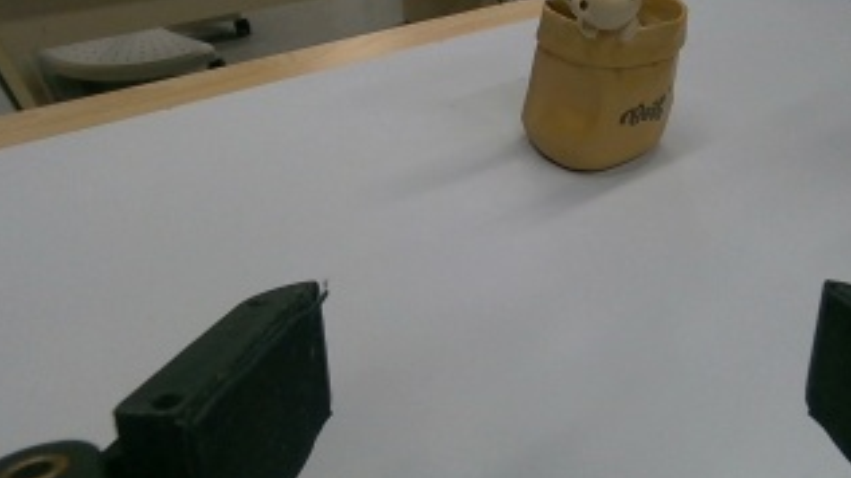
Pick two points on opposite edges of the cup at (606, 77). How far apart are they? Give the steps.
Real size ≈ 7.5 cm
Opposite edges: (536, 64), (673, 90)
Size in the image = √((673 − 536)² + (90 − 64)²) = 139 px
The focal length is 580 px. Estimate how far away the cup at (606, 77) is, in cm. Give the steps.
Distance from the camera = focal length × real size / size in the image = 580 × 7.5 / 139 = 31.3 cm
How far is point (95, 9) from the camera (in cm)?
117.3
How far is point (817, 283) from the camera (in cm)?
26.3
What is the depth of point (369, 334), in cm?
23.5
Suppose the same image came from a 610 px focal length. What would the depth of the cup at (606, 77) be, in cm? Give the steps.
Distance from the camera = focal length × real size / size in the image = 610 × 7.5 / 139 = 32.9 cm
